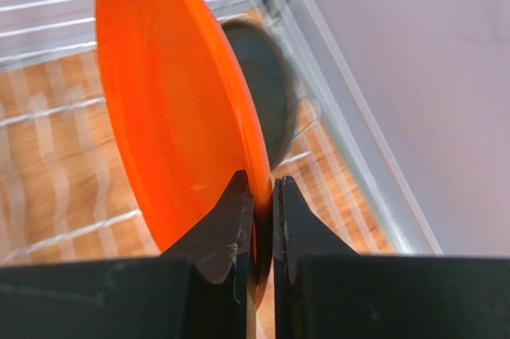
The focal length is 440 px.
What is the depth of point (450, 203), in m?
0.422
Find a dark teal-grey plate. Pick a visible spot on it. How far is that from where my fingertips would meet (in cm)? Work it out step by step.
Where the fingertips would meet: at (265, 186), depth ≈ 14.9 cm
Dark teal-grey plate: at (267, 85), depth ≈ 36.4 cm
Forward = object depth − fingertip depth = 36.4 − 14.9 = 21.5 cm
Right of the fingertips ≈ 0.1 cm
Down from the fingertips ≈ -5.8 cm
Distance = √(forward² + right² + down²) = √(21.5² + 0.1² + (-5.8)²) = 22.3 cm
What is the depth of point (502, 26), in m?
0.329
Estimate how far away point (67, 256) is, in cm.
36.3
